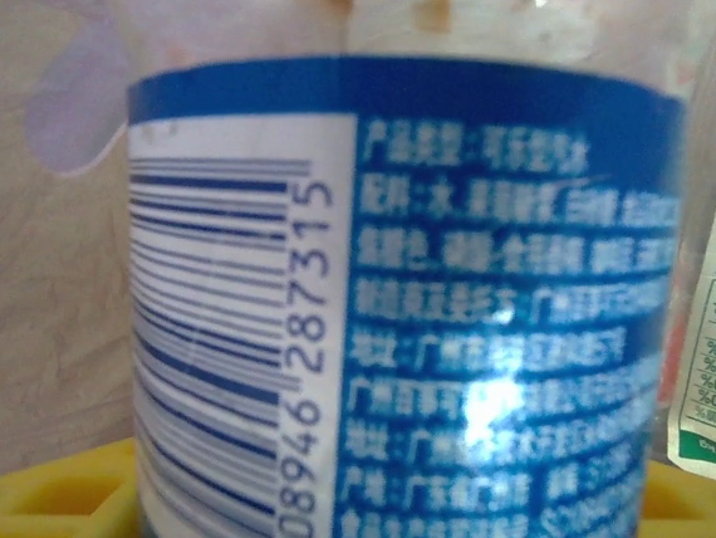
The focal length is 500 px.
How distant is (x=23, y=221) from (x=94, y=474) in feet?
0.32

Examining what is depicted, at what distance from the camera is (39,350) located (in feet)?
0.47

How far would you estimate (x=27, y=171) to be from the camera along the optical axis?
0.14m

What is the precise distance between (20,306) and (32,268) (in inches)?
0.46

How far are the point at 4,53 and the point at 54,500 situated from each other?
0.361 feet

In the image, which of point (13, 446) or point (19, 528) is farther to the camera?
point (13, 446)

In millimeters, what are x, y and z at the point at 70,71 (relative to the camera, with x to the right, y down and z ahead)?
(-80, -55, 134)

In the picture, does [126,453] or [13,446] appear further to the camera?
[13,446]

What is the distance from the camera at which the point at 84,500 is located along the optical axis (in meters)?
0.07

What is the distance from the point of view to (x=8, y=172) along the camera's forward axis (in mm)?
131

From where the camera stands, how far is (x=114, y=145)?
0.502ft

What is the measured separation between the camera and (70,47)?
132 millimetres

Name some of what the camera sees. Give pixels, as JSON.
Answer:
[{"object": "blue-label bottle", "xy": [447, 314]}]

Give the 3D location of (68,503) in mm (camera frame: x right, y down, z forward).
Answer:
(-44, 36, 74)

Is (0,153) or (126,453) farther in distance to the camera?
(0,153)

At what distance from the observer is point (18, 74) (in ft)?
0.41

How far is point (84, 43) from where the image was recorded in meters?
0.14

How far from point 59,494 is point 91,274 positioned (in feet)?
0.32
